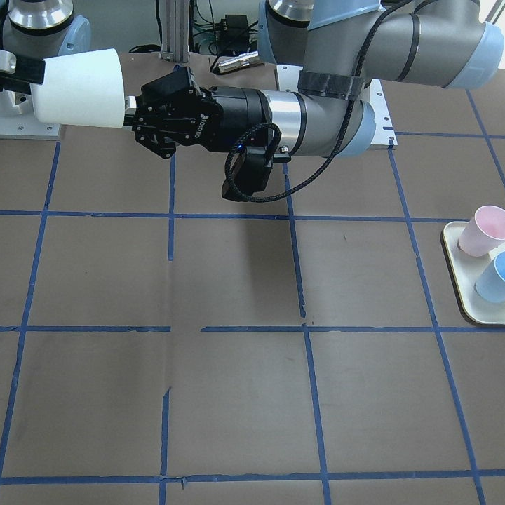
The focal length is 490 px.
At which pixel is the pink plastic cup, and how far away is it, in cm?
(489, 226), 93.8 cm
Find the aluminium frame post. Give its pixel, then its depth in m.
(175, 14), 1.092 m
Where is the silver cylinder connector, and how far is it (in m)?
(245, 59), 1.187 m
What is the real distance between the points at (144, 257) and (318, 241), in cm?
33.8
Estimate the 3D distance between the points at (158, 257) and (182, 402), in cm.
27.2
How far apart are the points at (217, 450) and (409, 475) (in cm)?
29.6
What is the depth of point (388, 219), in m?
0.99
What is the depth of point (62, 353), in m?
0.83
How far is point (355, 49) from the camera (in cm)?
55.3
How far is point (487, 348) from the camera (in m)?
0.86
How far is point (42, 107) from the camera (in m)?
0.47
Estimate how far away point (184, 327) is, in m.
0.85
